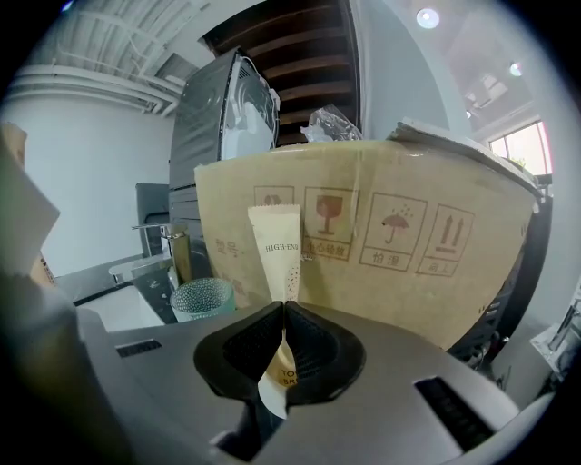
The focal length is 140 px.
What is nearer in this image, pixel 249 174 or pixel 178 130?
pixel 249 174

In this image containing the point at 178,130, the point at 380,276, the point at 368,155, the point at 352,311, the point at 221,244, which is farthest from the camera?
the point at 178,130

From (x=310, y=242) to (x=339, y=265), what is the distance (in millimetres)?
40

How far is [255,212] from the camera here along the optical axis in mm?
129

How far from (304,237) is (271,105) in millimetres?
1096

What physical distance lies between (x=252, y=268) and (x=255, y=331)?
126mm

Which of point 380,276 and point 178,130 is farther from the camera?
point 178,130

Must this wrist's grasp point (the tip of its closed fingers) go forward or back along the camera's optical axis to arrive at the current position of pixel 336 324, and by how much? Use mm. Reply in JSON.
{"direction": "back", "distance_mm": 34}

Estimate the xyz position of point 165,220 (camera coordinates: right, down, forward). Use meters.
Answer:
(-1.704, -0.165, 1.515)

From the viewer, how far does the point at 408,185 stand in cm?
8.8

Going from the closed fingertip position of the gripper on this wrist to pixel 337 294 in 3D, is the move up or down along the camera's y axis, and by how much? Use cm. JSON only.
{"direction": "down", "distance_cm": 2.0}

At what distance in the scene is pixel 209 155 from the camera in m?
0.52

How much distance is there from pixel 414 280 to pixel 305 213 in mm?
133

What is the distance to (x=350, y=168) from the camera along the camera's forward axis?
104 mm

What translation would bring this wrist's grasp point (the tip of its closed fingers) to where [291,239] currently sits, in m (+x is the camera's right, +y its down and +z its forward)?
(0.009, -0.046, 0.019)

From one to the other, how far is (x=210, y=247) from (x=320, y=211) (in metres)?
0.22

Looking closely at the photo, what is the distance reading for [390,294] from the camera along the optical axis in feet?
0.40

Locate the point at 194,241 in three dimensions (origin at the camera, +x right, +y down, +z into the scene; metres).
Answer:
(-0.501, 0.047, 0.645)

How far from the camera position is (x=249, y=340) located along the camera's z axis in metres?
0.07

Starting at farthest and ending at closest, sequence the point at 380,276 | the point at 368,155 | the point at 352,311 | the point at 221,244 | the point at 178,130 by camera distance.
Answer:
the point at 178,130 > the point at 221,244 > the point at 352,311 > the point at 380,276 > the point at 368,155

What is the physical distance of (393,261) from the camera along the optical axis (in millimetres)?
112

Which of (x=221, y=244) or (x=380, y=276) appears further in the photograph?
(x=221, y=244)

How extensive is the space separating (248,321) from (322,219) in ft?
0.34

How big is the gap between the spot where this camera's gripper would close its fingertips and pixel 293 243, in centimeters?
4.8

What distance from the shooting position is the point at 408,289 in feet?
0.37

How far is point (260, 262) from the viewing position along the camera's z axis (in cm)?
18.3

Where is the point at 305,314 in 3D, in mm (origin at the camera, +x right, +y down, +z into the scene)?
(12, 59, 89)
